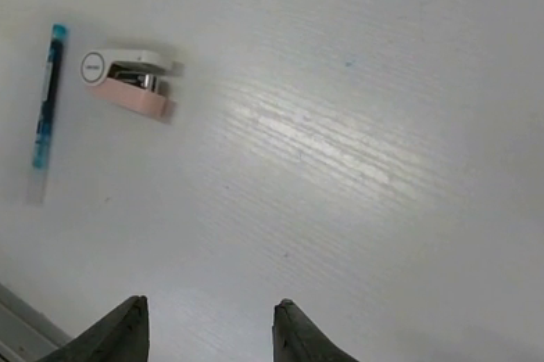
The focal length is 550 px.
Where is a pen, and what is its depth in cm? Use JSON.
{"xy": [58, 32], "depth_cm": 41.9}
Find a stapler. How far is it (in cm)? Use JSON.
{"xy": [121, 76], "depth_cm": 37.5}
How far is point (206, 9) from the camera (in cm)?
36.5
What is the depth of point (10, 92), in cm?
44.9
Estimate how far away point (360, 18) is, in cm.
31.8
